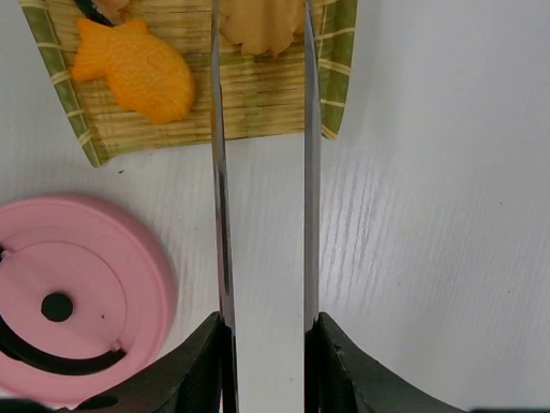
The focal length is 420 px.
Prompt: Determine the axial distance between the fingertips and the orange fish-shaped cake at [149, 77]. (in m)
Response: ~0.105 m

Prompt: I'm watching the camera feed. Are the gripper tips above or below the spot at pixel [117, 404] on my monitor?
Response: above

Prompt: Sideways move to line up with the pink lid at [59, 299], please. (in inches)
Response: 4.7 in left

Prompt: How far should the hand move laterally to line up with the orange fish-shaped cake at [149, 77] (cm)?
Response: 5.5 cm left

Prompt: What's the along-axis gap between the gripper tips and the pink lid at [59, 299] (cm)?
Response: ~5.2 cm

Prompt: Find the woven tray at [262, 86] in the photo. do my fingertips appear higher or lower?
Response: lower

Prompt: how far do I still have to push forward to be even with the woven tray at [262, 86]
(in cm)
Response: ~12.2 cm

